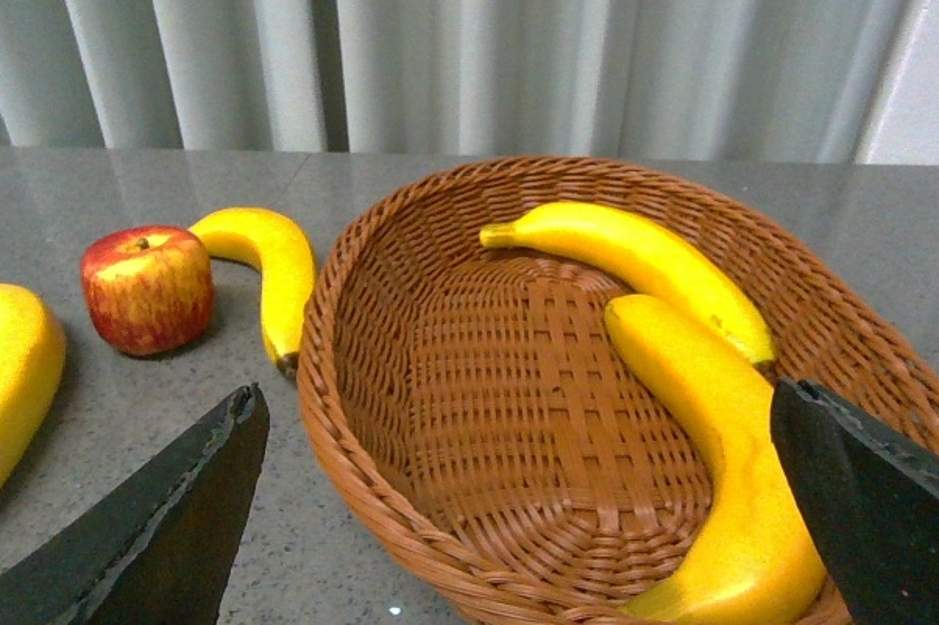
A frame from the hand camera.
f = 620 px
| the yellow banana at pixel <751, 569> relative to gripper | 8.4 cm right, 10.6 cm down, 3.9 cm forward |
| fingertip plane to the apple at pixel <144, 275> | 20.5 cm |
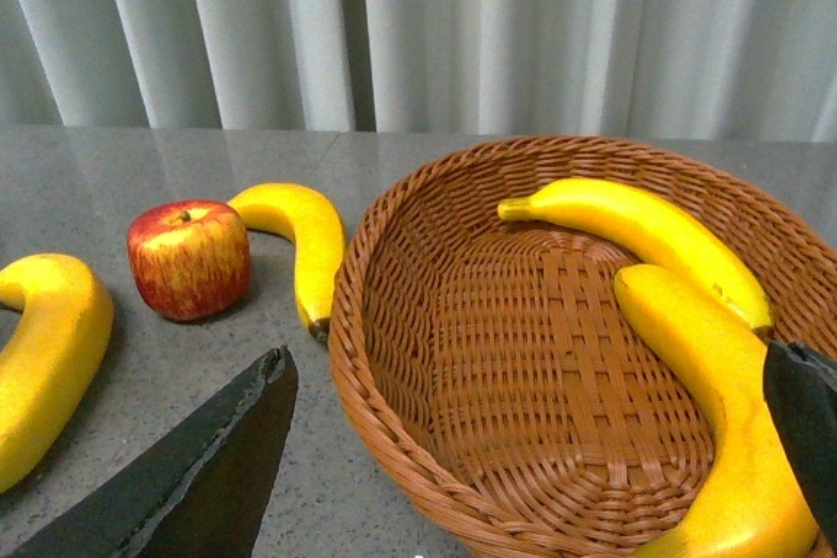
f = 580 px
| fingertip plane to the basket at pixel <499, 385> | 13.9 cm |
